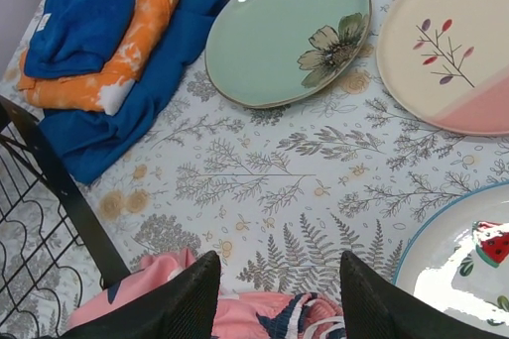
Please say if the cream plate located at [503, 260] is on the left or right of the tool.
Relative to the end effector, the cream plate located at [503, 260] falls on the right.
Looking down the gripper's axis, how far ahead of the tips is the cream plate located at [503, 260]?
For the fingertips to be even with the cream plate located at [503, 260], the arm must advance 7.3 cm.
